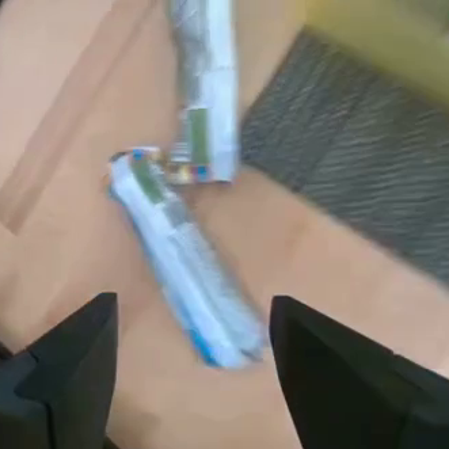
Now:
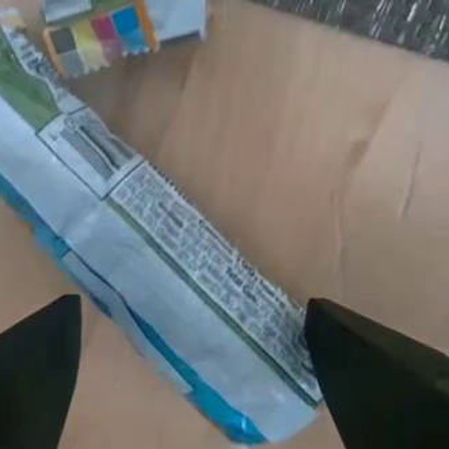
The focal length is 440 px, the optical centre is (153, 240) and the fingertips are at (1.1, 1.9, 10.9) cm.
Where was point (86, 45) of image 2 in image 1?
[183, 173]
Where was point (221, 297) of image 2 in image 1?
[213, 294]
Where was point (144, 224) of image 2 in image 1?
[187, 253]
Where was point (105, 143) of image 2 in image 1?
[182, 215]
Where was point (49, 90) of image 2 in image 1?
[162, 188]
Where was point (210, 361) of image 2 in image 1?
[201, 318]
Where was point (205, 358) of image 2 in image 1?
[199, 317]
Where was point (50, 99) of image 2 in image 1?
[166, 193]
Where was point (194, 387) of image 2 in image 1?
[192, 327]
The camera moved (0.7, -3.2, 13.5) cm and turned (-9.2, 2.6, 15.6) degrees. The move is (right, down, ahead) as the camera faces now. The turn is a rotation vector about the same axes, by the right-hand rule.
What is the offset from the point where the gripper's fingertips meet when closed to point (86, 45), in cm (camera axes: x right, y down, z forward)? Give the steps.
Same point in image 1: (183, 173)
Lens distortion: small
Without the rotation = (183, 173) rotated by (9.2, -2.6, -15.6) degrees = (134, 96)
Shift in y = 96 − 45 = 51 px
Pixels from centre = 96 − 240 = -144 px
Depth = (focal length × move down − pixels from centre × move ahead) / shift = (440 × (-3.2) − (-144) × 13.5) / 51 = (-1408 − (-1944)) / 51 = 536 / 51 = 10.5 cm
Right of the camera = (x − centre x) × depth / focal length = (86 − 153) × 10.5 / 440 = -1.6 cm
Down from the camera = (y − centre y) × depth / focal length = (45 − 240) × 10.5 / 440 = -4.7 cm
From the fingertips = (right, down, depth) − fingertips = (-1.6, -4.7, 10.5) − (1.1, 1.9, 10.9) = (-2.7, -6.6, -0.4) cm
Between the fingers? no
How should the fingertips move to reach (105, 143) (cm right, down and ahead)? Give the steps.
Same point in image 1: (182, 215)
Lens distortion: small
Without the rotation = (182, 215) rotated by (9.2, -2.6, -15.6) degrees = (145, 139)
Shift in x = 145 − 105 = 40 px
Pixels from centre = 145 − 153 = -8 px
Depth = (focal length × move right − pixels from centre × move ahead) / shift = (440 × 0.7 − (-8) × 13.5) / 40 = (308 − (-108)) / 40 = 416 / 40 = 10.4 cm
Right of the camera = (x − centre x) × depth / focal length = (105 − 153) × 10.4 / 440 = -1.1 cm
Down from the camera = (y − centre y) × depth / focal length = (143 − 240) × 10.4 / 440 = -2.3 cm
From the fingertips = (right, down, depth) − fingertips = (-1.1, -2.3, 10.4) − (1.1, 1.9, 10.9) = (-2.2, -4.2, -0.5) cm
Between the fingers? no
